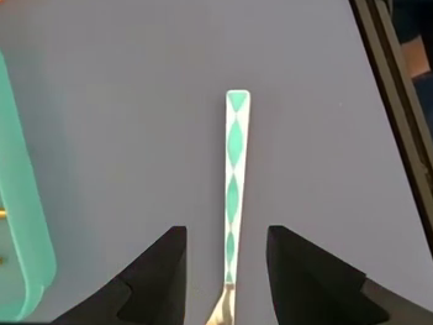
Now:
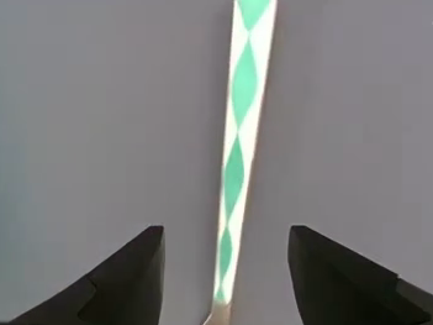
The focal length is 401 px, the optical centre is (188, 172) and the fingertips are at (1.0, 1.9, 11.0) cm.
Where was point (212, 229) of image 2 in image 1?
[221, 232]
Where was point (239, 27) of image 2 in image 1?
[230, 110]
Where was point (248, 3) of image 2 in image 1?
[234, 97]
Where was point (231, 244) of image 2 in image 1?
[233, 241]
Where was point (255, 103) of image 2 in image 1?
[243, 154]
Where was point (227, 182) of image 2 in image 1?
[229, 204]
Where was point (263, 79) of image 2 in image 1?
[246, 140]
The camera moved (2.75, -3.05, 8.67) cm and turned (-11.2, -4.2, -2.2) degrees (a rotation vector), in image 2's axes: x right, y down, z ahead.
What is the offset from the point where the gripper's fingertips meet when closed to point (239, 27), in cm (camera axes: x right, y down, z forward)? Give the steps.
Match in image 1: (230, 110)
Lens distortion: small
With the camera's turn undone = (230, 110) rotated by (11.2, 4.2, 2.2) degrees = (267, 27)
Shift in x = 267 − 239 = 28 px
Pixels from centre = 267 − 188 = 79 px
Depth = (focal length × move right − pixels from centre × move ahead) ÷ shift = (401 × 2.75 − 79 × 8.67) ÷ 28 = (1102.75 − 684.93) ÷ 28 = 417.82 ÷ 28 = 14.9 cm
Right of the camera = (x − centre x) × depth ÷ focal length = (239 − 188) × 14.9 ÷ 401 = 1.9 cm
Down from the camera = (y − centre y) × depth ÷ focal length = (27 − 172) × 14.9 ÷ 401 = -5.4 cm
Offset = (right, down, depth) − fingertips = (1.9, -5.4, 14.9) − (1.0, 1.9, 11.0) = (0.9, -7.3, 3.9) cm
Is that point where the fingertips would close? no
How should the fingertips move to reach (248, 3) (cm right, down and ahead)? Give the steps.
Match in image 1: (234, 97)
Lens distortion: small, but the point shifts too little to triangulate reliably
Depth by eye ≈ 14.2 cm
Right of the camera = (x − centre x) × depth ÷ focal length = (248 − 188) × 14.2 ÷ 401 = 2.1 cm
Down from the camera = (y − centre y) × depth ÷ focal length = (3 − 172) × 14.2 ÷ 401 = -6.0 cm
Offset = (right, down, depth) − fingertips = (2.1, -6.0, 14.2) − (1.0, 1.9, 11.0) = (1.1, -7.9, 3.2) cm
Is that point where the fingertips would close? no
